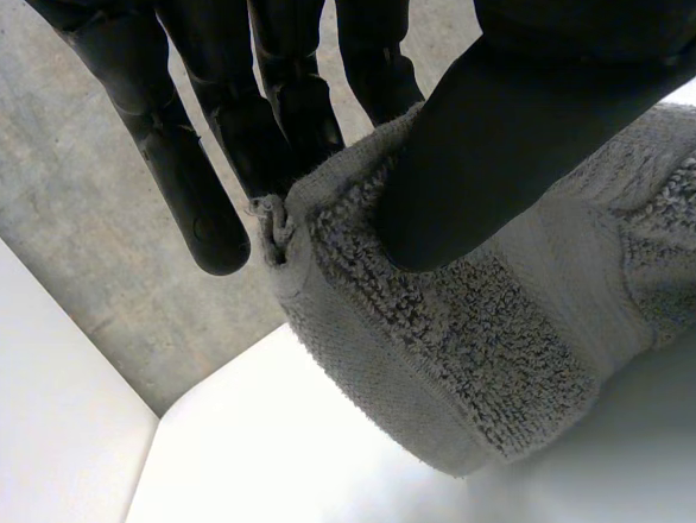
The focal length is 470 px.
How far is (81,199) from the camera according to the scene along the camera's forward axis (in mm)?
571

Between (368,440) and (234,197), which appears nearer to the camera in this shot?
(368,440)

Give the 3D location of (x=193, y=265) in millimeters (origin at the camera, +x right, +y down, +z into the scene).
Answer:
(-204, 5, 614)

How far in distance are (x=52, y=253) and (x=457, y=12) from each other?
61.5 centimetres

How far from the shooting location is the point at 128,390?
59.0 centimetres

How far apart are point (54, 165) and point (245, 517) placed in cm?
46.9

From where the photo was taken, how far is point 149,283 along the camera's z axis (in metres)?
0.606

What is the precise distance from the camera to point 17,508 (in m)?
0.345

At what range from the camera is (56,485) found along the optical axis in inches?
15.33

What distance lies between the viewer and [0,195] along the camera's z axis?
21.73 inches

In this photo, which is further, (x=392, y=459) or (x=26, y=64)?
(x=26, y=64)

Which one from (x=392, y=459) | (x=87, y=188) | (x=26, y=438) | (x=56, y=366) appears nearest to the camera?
(x=392, y=459)

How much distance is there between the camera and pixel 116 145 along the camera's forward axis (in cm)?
57.0

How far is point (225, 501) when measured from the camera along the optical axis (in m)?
0.358

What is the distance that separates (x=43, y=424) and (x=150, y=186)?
0.295 meters

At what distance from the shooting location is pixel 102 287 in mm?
594

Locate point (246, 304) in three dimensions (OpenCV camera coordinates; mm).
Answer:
(-139, 59, 639)

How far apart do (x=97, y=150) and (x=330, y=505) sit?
49.6 cm

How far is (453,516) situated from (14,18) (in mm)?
657

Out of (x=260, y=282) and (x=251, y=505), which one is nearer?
(x=251, y=505)

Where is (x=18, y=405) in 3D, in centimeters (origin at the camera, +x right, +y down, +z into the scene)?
(-29.0, 12.7, 41.0)

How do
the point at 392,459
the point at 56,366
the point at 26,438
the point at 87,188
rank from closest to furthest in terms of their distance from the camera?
the point at 392,459
the point at 26,438
the point at 56,366
the point at 87,188

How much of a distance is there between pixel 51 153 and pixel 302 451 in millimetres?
466
